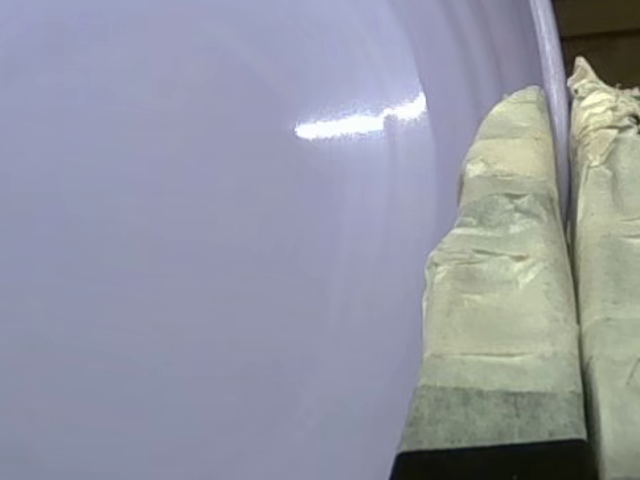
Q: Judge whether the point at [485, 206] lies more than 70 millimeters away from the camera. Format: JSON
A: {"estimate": true}
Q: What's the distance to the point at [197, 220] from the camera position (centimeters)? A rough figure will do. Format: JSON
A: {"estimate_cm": 18}
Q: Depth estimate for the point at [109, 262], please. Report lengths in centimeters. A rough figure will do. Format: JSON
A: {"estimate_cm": 19}
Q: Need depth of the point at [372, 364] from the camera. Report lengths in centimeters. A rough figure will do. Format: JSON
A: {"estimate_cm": 16}
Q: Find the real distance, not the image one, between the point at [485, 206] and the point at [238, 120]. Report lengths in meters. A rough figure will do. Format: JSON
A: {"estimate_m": 0.09}
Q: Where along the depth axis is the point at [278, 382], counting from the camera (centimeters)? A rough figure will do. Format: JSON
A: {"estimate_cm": 17}
